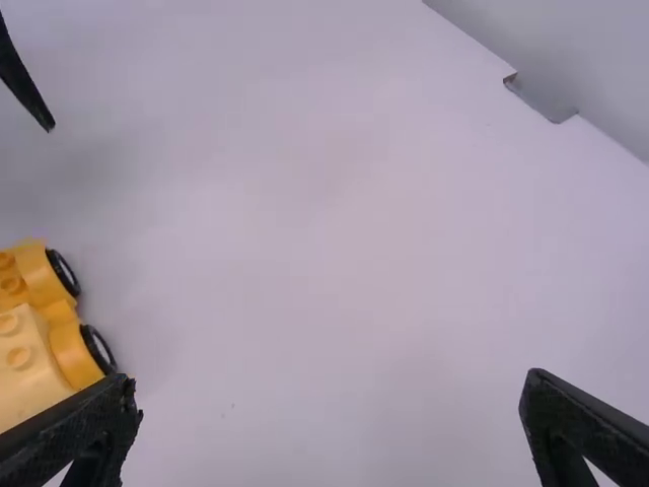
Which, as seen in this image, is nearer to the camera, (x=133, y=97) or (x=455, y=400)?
(x=455, y=400)

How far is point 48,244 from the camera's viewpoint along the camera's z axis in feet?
0.732

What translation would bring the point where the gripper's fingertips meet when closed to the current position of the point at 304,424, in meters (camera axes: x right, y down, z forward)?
(-0.011, 0.049, 0.094)

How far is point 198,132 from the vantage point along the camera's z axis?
28.0 centimetres

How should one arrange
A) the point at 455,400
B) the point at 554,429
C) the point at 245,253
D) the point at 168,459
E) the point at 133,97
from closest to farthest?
the point at 554,429
the point at 168,459
the point at 455,400
the point at 245,253
the point at 133,97

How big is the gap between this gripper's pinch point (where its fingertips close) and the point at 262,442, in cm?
10.8

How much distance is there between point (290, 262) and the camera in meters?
0.234

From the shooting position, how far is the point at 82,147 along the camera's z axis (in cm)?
26.2

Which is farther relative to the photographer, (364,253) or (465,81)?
(465,81)

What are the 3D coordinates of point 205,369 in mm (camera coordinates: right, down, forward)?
(-60, 60, 197)

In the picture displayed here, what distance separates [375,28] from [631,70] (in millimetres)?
218

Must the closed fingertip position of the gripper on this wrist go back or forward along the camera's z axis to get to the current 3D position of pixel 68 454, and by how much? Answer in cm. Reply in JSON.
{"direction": "back", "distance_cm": 2.3}

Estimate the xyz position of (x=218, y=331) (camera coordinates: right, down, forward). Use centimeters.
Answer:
(-5.6, 4.3, 20.8)

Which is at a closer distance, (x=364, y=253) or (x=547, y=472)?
(x=547, y=472)

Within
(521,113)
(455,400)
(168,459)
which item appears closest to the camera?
(168,459)

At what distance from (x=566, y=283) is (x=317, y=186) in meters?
0.170

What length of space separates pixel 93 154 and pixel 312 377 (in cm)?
20.3

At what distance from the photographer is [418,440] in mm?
191

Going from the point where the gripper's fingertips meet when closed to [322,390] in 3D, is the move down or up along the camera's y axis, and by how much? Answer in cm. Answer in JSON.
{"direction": "down", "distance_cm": 3.6}

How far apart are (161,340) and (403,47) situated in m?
0.325

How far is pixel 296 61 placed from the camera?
33.6 cm

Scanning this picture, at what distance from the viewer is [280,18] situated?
36.8cm

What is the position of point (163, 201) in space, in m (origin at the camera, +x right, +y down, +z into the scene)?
(-0.101, -0.029, 0.247)

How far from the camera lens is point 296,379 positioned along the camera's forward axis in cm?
19.9

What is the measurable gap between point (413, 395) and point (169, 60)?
1.007ft

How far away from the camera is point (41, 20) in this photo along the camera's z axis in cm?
32.8

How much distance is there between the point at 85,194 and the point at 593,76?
41.0 cm
